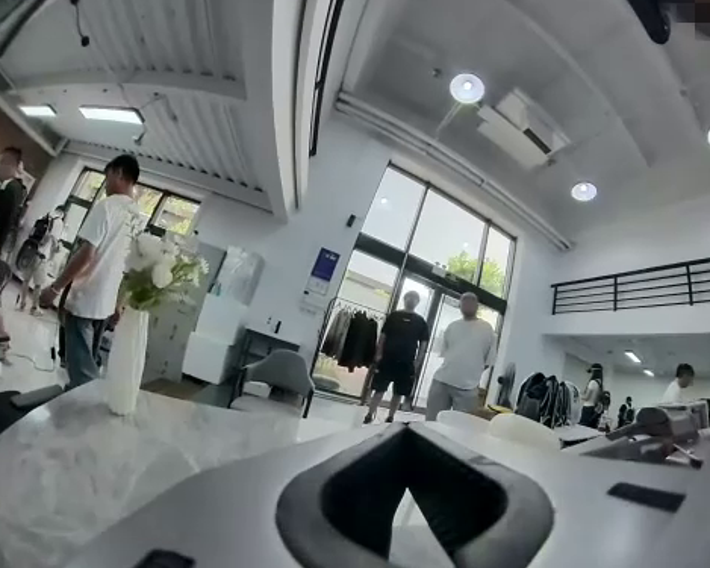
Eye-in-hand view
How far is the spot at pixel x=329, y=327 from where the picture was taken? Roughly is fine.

134 inches

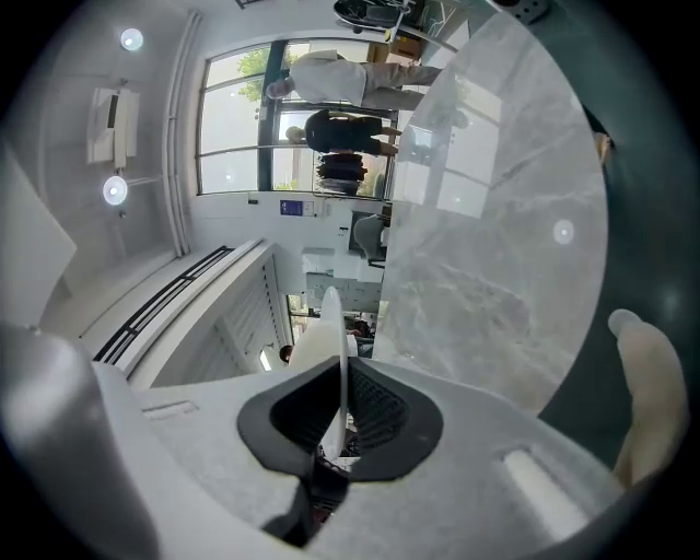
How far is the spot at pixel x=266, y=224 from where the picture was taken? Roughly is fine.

129 inches

